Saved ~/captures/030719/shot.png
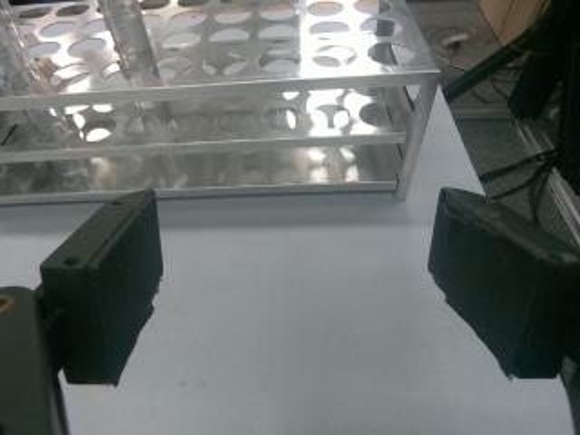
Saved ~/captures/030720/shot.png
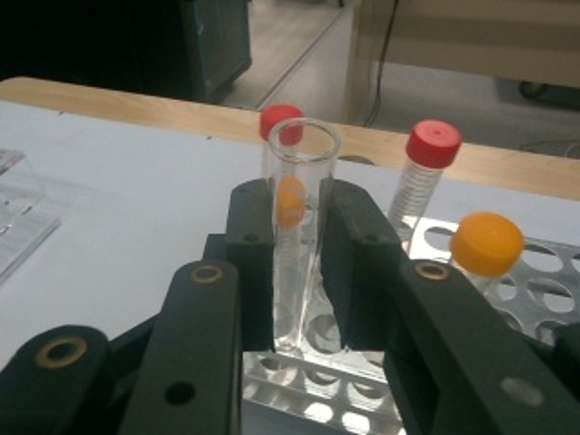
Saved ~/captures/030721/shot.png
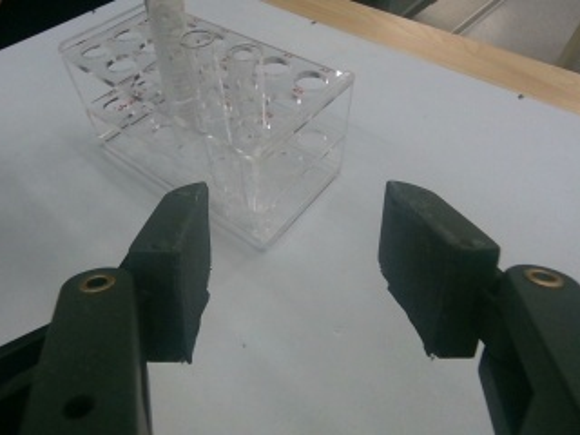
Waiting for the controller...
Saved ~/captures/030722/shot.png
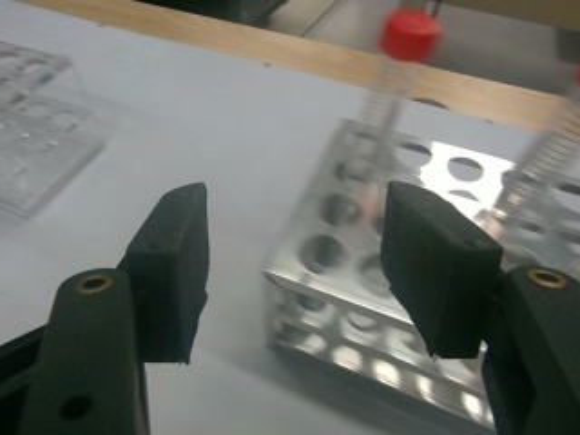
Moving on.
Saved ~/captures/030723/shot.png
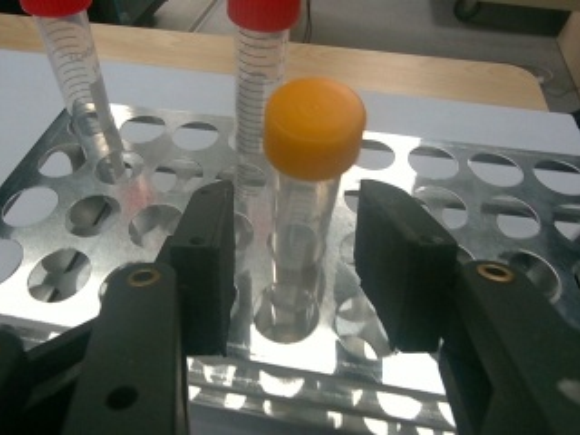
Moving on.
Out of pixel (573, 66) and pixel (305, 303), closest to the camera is pixel (305, 303).
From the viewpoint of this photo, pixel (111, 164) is 14.6 centimetres away.
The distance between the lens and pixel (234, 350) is 9.1 centimetres.
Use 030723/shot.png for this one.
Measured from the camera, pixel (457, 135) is 28.2 centimetres away.
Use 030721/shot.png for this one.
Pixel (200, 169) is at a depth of 21.7 centimetres.
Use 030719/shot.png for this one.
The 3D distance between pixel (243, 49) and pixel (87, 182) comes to 11.8 centimetres.
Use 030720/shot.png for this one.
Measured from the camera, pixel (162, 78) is 150.5 centimetres away.
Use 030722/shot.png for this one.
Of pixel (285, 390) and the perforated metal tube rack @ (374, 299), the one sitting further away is pixel (285, 390).
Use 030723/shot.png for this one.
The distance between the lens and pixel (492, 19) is 197.9 centimetres.
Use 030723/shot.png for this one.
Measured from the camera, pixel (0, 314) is 10.8 centimetres away.
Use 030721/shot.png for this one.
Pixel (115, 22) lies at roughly 38.6 centimetres from the camera.
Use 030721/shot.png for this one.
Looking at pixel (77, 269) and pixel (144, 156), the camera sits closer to pixel (77, 269).
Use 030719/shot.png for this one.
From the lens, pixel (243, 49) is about 17.8 centimetres away.
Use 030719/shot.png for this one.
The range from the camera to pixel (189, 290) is 18.3 centimetres.
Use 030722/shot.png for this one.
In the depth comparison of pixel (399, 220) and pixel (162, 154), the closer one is pixel (399, 220).
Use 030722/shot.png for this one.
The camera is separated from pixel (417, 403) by 19.0 centimetres.
